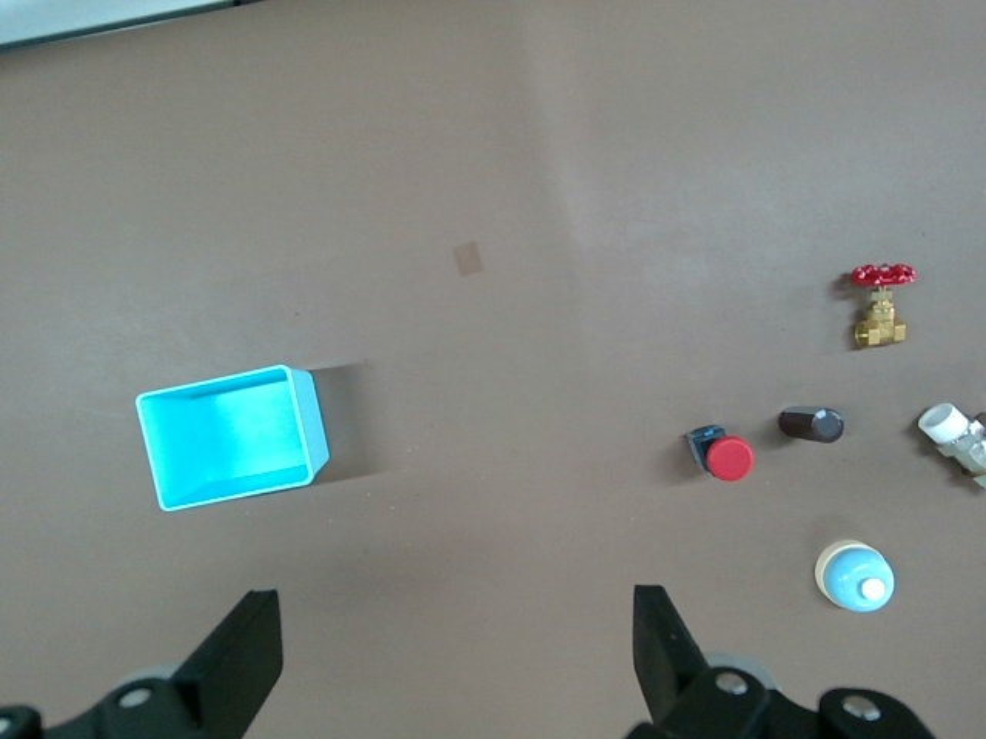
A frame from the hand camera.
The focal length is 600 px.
Input: What is the remaining forward travel for the fingers to reach the dark stubby cylinder, in millimeters? Reply in plain English.
Output: Something like 350 mm.
Input: How far do the fingertips need to slide left or right to match up with the dark stubby cylinder, in millimeters? Reply in plain English.
Output: That's 282 mm right.
Input: Would you say the red button is less than 920 mm from the gripper's fingertips? Yes or no?
Output: yes
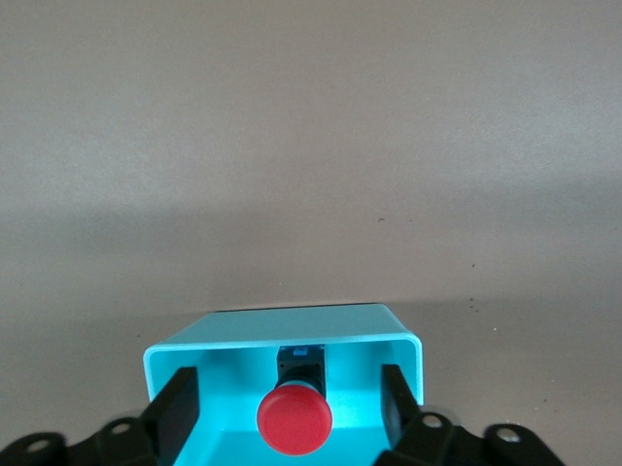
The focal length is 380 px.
Input: What is the remaining forward travel for the fingers to reach the blue bin at pixel 283,327, in millimeters? Reply in plain English.
Output: Something like 52 mm.
Input: How far do the fingertips need to slide left or right to match up with the blue bin at pixel 283,327, in millimeters? Reply in plain English.
Output: That's 7 mm left.
Input: Would you say the red button at pixel 294,420 is less than 60 mm from the gripper's fingertips? Yes or no?
Output: yes
